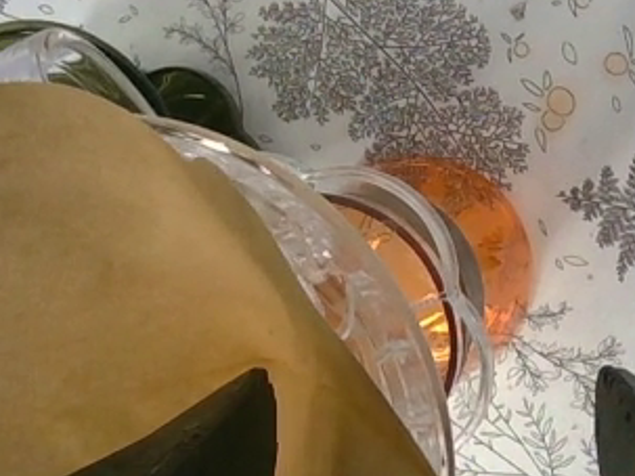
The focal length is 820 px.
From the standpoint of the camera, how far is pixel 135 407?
0.547 feet

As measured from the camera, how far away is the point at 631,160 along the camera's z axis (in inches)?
11.64

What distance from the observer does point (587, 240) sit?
0.304 metres

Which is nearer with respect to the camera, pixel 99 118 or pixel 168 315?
pixel 99 118

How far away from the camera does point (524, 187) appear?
31.0 cm

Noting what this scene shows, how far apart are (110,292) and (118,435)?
3.4 cm

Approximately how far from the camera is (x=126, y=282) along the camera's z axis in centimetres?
15.0

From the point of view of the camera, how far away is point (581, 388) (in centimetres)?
30.9

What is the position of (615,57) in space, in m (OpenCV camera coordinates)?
(0.110, -0.067, 0.295)

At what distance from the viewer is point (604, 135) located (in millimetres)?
298

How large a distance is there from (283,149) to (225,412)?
8.98 inches

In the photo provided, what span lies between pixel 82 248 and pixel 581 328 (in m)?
0.218

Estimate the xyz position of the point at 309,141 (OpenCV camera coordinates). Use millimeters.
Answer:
(-2, -38, 336)

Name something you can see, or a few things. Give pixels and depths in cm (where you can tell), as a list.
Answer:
- filter (15, 298): 15.0 cm
- dripper (420, 382)

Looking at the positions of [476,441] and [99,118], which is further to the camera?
[476,441]

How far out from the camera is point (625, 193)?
29.8 centimetres

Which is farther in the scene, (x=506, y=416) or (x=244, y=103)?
(x=244, y=103)

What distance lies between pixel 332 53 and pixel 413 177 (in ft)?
0.191
